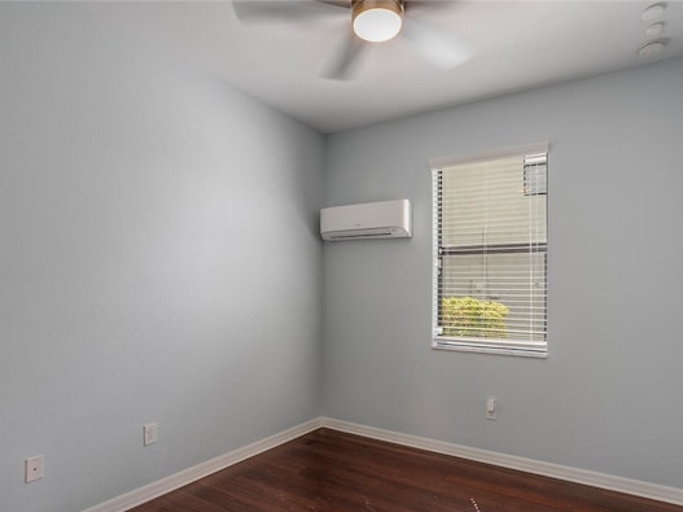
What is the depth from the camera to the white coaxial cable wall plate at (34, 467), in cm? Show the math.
Opposite edges: (34, 456), (34, 481)
Real size across the view ~ 11.6 cm
Size in the image = 481 - 456 = 25 px
Focal length ~ 430 px
Distance = focal length * real size / size in the image = 430 * 11.6 / 25 = 199.5 cm
